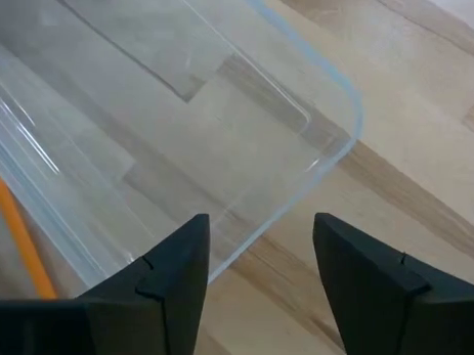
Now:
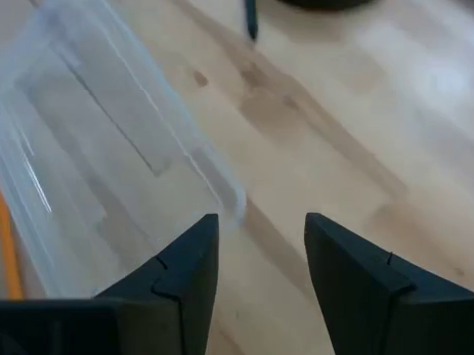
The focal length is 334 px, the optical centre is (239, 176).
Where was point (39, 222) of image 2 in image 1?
[50, 190]
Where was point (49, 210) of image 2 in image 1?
[57, 171]
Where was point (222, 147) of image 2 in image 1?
[264, 47]
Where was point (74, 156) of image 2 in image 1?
[70, 96]
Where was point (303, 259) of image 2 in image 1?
[402, 172]
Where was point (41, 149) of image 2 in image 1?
[25, 96]
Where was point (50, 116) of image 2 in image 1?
[24, 49]
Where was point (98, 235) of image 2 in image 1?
[131, 192]
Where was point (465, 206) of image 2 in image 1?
out of view
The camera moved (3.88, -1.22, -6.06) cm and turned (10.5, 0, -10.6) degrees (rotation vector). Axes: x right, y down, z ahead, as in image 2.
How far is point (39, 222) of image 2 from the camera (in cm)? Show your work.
Match in image 1: (50, 190)
Lens distortion: small
With the camera's turn undone = (50, 190) rotated by (-10.5, 0, 10.6) degrees = (42, 216)
Shift in y = 216 - 222 = -6 px, too small to triangulate
Depth by eye ≈ 24.3 cm
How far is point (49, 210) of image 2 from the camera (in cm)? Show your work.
Match in image 1: (57, 171)
Lens distortion: small
With the camera's turn undone = (57, 171) rotated by (-10.5, 0, 10.6) degrees = (54, 199)
Shift in y = 199 - 210 = -11 px
Pixels from centre = 199 - 176 = 23 px
Depth = (focal length * move down - pixels from centre * move ahead) / shift = (334 * (-1.22) - 23 * (-6.06)) / (-11) = (-407.48 - (-139.38)) / (-11) = -268.1 / (-11) = 24.4 cm
